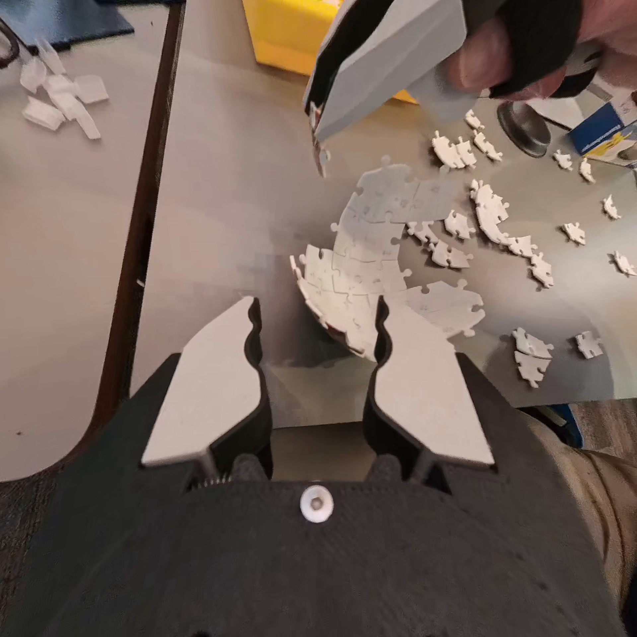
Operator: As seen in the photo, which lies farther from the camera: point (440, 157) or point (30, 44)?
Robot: Of point (440, 157) and point (30, 44), the more distant from the viewpoint is point (440, 157).
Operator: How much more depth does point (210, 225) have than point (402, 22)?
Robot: In this image, point (210, 225) is behind point (402, 22) by roughly 0.074 m.
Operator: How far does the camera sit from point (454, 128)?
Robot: From the lens, point (454, 128) is about 0.304 m away.
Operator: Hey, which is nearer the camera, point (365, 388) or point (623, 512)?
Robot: Checking point (365, 388) against point (623, 512), the one with less depth is point (365, 388).
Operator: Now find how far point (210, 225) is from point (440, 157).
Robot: The distance separating point (440, 157) and point (210, 225) is roughly 0.236 m.
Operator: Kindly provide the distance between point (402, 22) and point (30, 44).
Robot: Point (402, 22) and point (30, 44) are 0.233 m apart.
